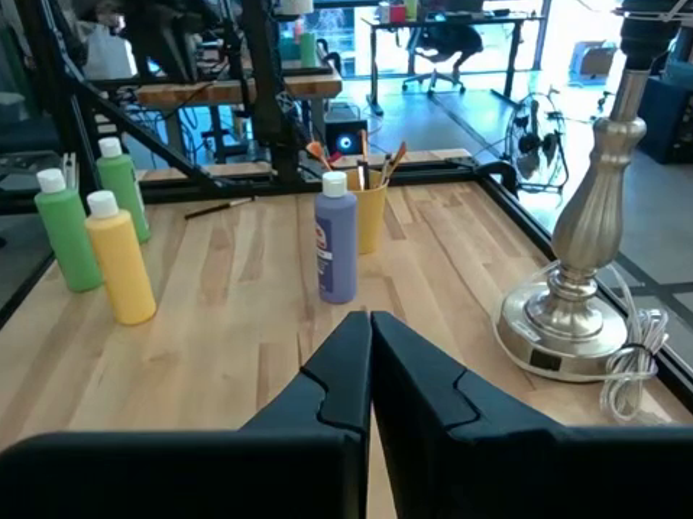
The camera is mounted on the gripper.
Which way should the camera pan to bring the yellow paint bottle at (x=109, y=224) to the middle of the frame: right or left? left
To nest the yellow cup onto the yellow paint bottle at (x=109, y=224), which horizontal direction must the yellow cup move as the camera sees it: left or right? left
